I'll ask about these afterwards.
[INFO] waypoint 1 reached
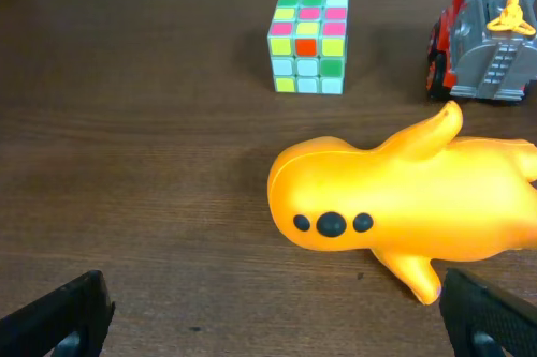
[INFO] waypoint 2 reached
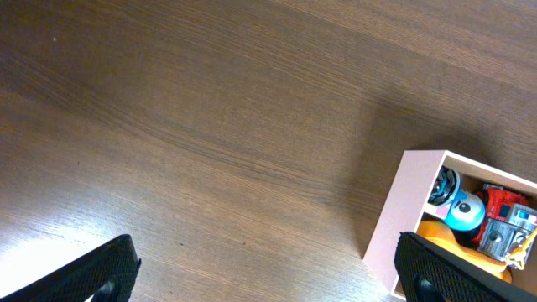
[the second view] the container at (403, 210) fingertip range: 32.8 cm
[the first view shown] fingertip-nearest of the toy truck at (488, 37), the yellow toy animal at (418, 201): the yellow toy animal
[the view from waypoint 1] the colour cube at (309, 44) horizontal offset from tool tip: 2.2 cm right
